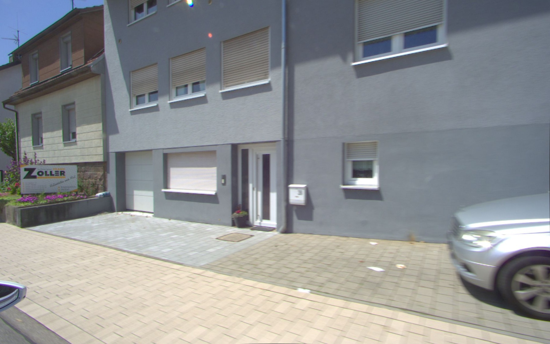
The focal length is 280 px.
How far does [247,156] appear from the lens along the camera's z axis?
7.81 m

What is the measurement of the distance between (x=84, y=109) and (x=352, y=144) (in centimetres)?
1081

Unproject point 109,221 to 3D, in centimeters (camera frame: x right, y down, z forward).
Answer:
(-504, 129, 856)

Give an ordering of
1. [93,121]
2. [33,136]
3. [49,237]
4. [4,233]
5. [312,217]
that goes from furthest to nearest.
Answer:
[33,136] > [93,121] > [4,233] > [49,237] > [312,217]

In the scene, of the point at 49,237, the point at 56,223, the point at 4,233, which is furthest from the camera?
the point at 56,223

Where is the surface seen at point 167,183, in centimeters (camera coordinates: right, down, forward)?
(-341, 20, 889)

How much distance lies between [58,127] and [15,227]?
5.99 m

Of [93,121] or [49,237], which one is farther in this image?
[93,121]

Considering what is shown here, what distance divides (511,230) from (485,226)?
9.3 inches

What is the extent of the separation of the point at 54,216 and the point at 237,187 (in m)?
6.22

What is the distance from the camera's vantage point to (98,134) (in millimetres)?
10625

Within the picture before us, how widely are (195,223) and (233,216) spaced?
1.43 metres

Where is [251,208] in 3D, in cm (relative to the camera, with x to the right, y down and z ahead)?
(-63, 78, 733)

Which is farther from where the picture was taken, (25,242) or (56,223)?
(56,223)

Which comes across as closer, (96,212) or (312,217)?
(312,217)

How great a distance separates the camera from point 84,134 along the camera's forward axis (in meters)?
11.2

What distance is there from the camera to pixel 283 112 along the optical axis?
624cm

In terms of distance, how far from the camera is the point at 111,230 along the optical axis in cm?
728

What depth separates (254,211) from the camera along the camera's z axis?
7.31 m

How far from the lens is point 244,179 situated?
25.1ft

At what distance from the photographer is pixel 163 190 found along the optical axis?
873cm

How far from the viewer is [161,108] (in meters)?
8.78

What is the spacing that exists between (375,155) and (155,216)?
701 centimetres
